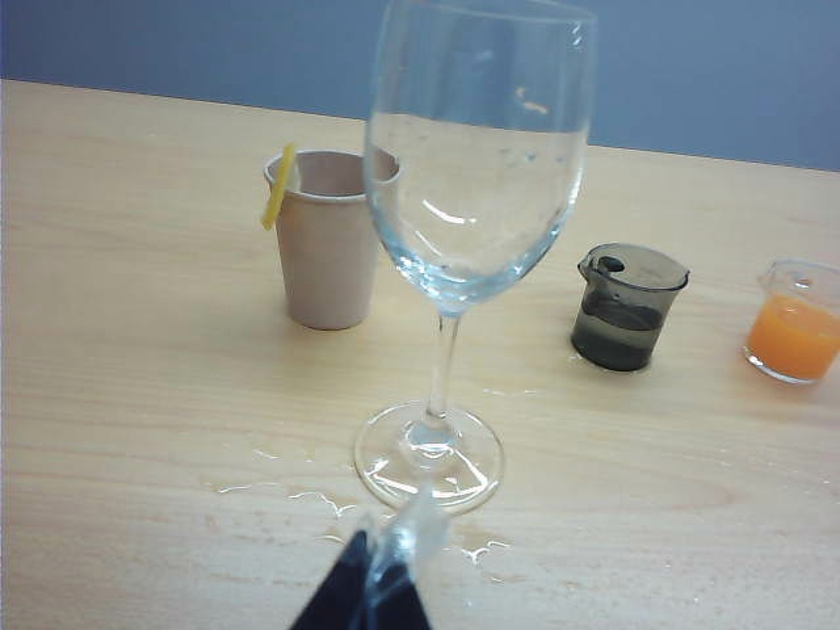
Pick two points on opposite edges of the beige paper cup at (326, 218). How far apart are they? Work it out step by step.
True span: about 11.1 cm
Edges: (326, 150), (326, 328)
Span in the image = 328 - 150 = 178 px
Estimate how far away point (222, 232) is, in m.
0.466
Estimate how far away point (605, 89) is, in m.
0.743
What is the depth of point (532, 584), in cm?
24.1
